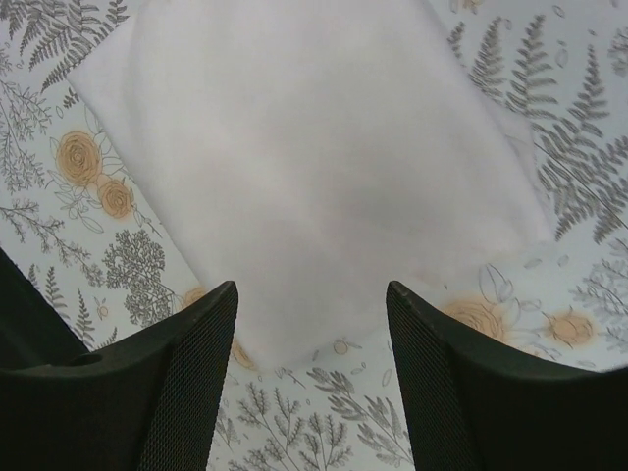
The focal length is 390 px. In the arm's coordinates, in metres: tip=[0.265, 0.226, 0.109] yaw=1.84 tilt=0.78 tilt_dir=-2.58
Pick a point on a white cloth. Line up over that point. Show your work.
White cloth: pixel (310, 144)
Where the gripper would land: (352, 251)
Error right in the image ≈ -0.024 m
Error up in the image ≈ 0.064 m
Image right, in the arm's axes = (cos(yaw), sin(yaw)) = (cos(1.84), sin(1.84)) = (-0.266, 0.964)
Image up, in the arm's axes = (-sin(yaw), cos(yaw)) = (-0.964, -0.266)
Move = error right × image right + error up × image up = -0.024 × (-0.266, 0.964) + 0.064 × (-0.964, -0.266) = (-0.055, -0.040) m
Goal = tip + move = (0.265, 0.226) + (-0.055, -0.040) = (0.210, 0.186) m
Length of the move = √((-0.055)² + (-0.040)²) = 0.068 m
Lined up before moving (within 0.02 m)? 0.068 ≥ 0.02, so no
